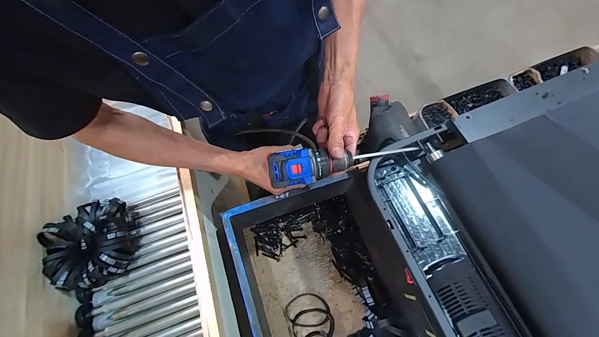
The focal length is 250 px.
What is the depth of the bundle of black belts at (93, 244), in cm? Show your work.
Endpoints: (42, 271), (137, 223)
Actual size ≈ 35.4 cm
Size in pixels = √((137 − 42)² + (271 − 223)²) = 106 px
Depth = focal length × actual size / size in pixels = 250 × 35.4 / 106 = 83.5 cm
